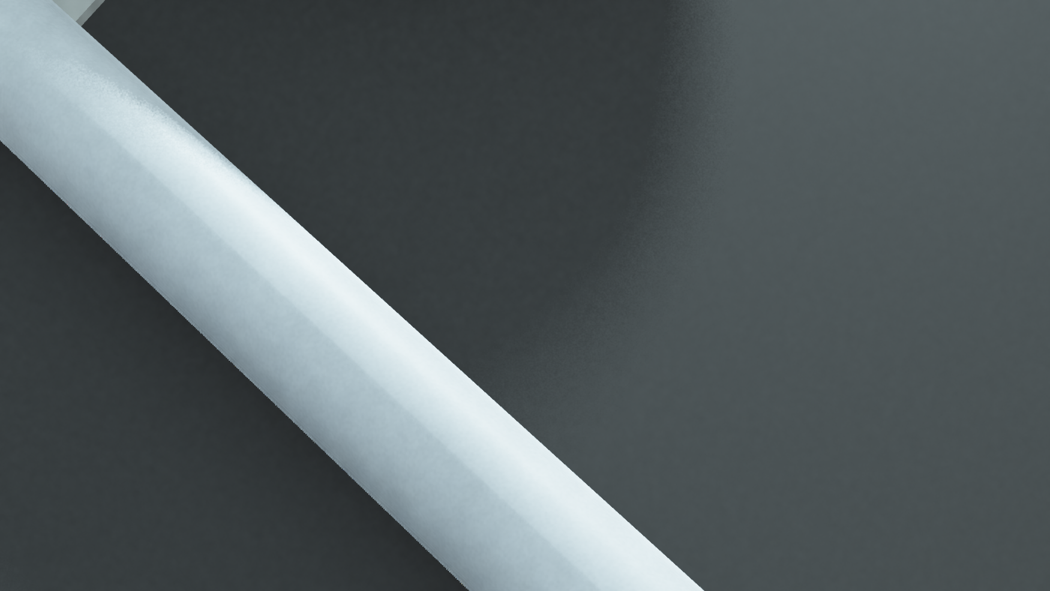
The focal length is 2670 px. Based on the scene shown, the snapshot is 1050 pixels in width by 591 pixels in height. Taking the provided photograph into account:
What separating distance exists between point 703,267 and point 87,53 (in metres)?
0.116

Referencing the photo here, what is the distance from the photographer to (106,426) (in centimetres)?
45.6

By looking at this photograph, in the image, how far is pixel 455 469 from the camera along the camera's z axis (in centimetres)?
41.8

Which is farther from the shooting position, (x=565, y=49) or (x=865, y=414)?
(x=565, y=49)

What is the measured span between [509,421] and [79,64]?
0.346 feet

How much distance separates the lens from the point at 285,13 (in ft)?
1.688

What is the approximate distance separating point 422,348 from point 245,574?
47 mm

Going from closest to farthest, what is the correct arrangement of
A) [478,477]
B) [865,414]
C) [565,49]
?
1. [478,477]
2. [865,414]
3. [565,49]

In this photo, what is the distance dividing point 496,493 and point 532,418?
0.144 feet

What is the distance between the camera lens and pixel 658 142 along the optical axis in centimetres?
49.4

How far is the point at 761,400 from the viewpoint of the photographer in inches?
18.04

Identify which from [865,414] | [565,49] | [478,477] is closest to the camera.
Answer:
[478,477]

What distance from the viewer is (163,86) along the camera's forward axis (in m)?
0.503

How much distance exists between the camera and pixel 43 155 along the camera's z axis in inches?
18.35

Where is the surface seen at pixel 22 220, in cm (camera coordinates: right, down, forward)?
(-9.1, -1.3, 48.4)

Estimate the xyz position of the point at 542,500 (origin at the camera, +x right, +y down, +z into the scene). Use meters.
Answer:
(0.003, 0.032, 0.413)

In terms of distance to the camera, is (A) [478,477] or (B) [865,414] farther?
(B) [865,414]

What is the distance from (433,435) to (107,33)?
133 millimetres

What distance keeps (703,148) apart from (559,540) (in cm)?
11.0

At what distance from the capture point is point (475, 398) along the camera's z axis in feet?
1.402

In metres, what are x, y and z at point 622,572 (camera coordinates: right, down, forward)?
(0.015, 0.042, 0.405)

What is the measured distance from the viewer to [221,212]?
0.448 m
